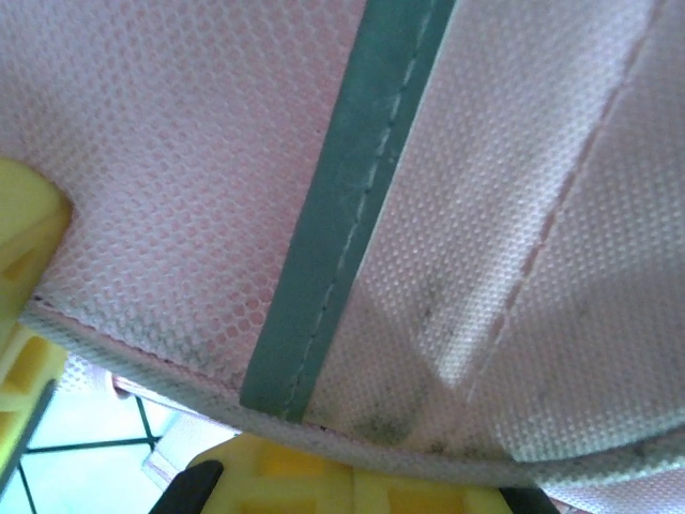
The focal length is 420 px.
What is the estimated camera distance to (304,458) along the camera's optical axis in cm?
6.6

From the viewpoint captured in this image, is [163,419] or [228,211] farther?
[163,419]

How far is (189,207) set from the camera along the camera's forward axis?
66 mm

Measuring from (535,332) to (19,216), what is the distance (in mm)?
82

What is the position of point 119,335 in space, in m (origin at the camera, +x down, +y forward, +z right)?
(0.012, 0.070, -0.037)

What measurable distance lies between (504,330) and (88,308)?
6.8 cm

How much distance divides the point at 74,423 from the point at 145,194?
23.7cm

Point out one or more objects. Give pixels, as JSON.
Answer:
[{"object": "grey-green strip", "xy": [343, 214]}]

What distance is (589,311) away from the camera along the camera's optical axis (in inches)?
2.60

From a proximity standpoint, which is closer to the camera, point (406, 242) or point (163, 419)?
point (406, 242)

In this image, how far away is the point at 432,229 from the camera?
64 millimetres

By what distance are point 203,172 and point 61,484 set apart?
0.915ft

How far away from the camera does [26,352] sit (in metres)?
0.079

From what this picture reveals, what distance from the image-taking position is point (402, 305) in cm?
6.5

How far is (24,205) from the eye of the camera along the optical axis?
65 millimetres

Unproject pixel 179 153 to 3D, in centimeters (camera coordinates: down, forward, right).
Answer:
(-1.7, 6.5, -2.5)

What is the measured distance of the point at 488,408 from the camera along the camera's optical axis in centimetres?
6.6
